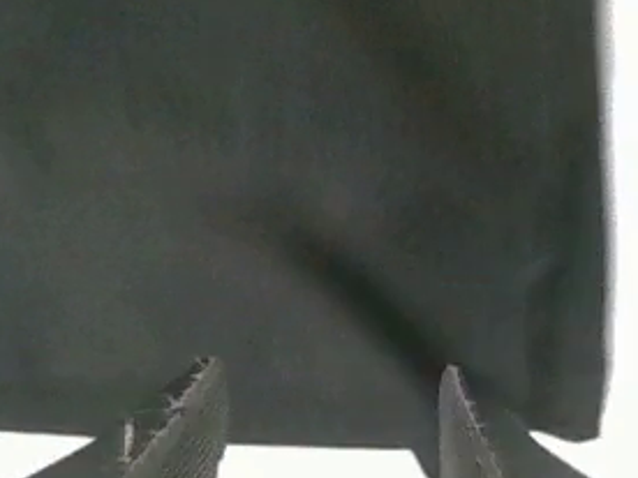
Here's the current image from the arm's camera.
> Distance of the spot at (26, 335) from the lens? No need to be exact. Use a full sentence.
The camera is separated from the spot at (26, 335) by 0.27 m.
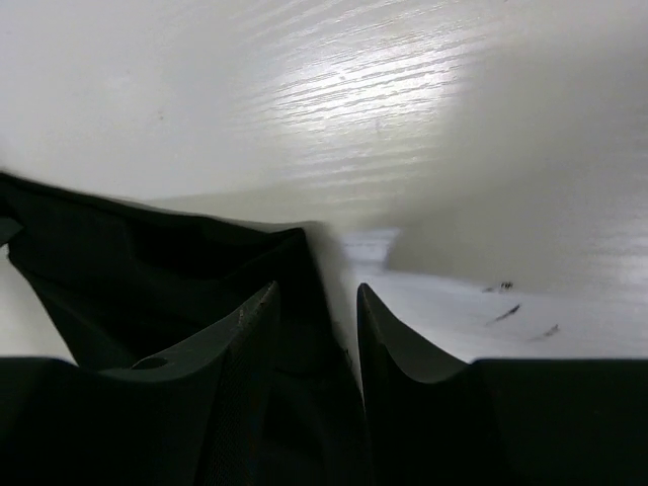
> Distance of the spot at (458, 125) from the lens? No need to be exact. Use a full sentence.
The camera is separated from the spot at (458, 125) by 0.12 m.
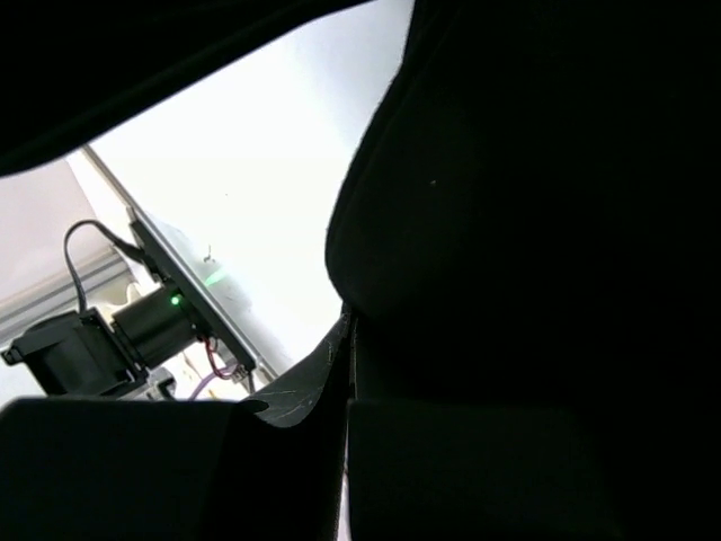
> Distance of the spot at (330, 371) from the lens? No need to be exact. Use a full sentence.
The camera is separated from the spot at (330, 371) by 0.10 m.
